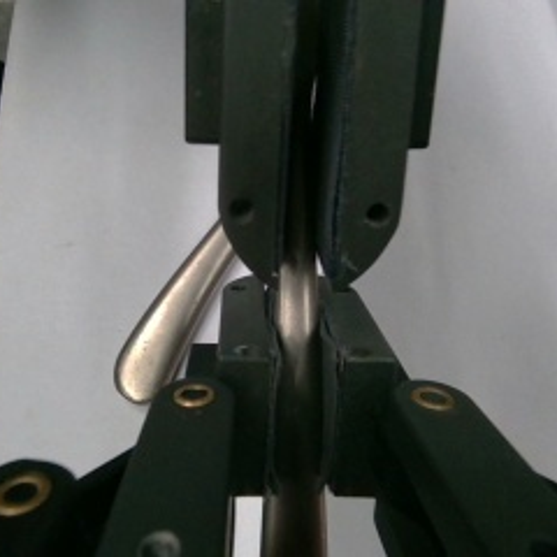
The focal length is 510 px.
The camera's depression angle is 68 deg.
